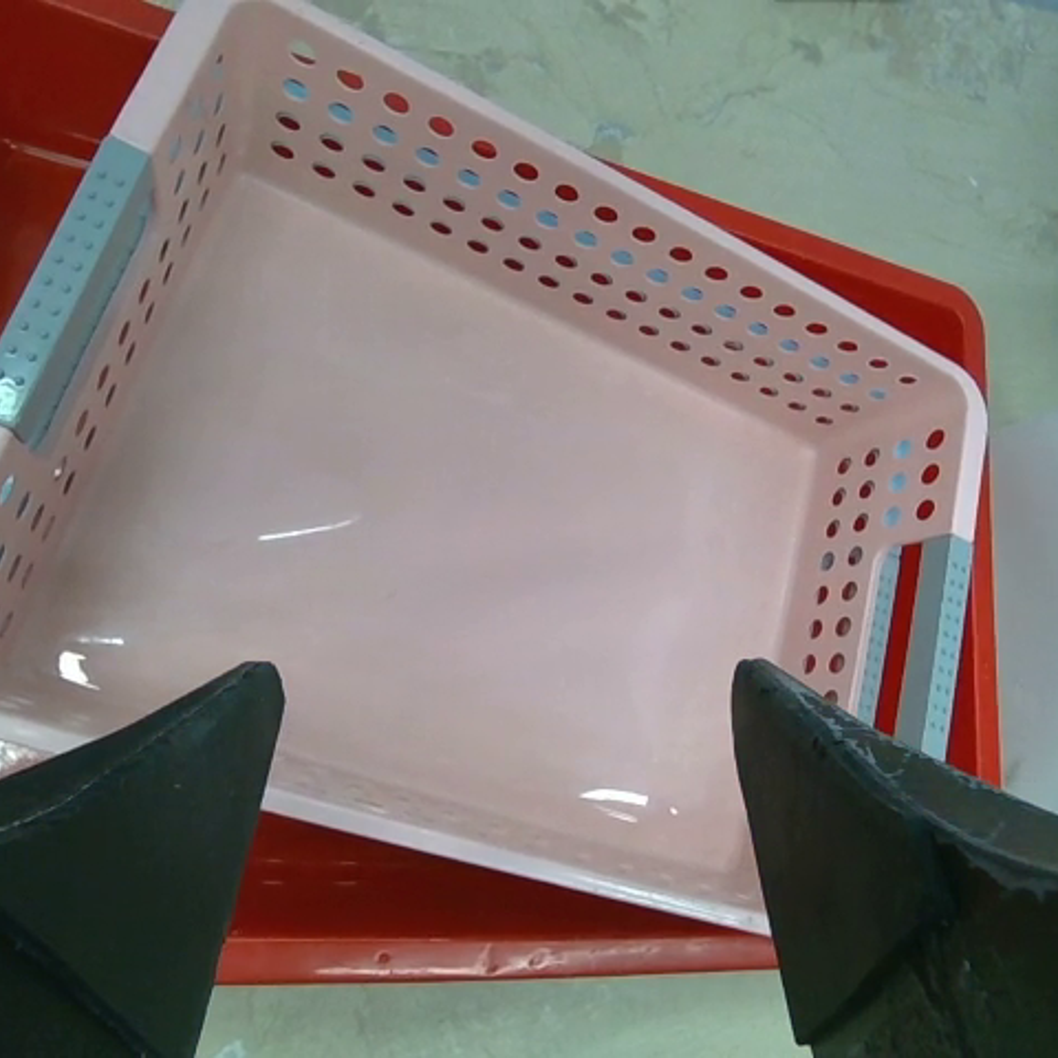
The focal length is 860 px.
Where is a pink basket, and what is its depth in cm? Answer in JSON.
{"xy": [375, 397], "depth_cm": 31.6}
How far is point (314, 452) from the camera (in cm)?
30.4
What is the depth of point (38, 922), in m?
0.076
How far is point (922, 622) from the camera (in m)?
0.310
